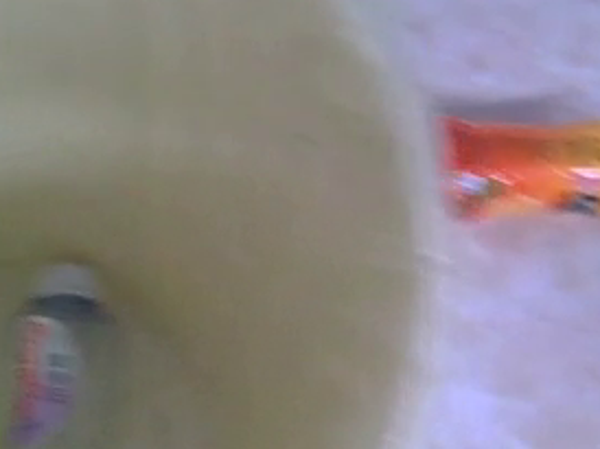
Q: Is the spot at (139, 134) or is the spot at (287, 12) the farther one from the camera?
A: spot at (139, 134)
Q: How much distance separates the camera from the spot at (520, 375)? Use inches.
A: 20.0
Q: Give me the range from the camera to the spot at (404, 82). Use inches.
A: 8.4
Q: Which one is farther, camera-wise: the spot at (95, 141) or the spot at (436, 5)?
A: spot at (436, 5)
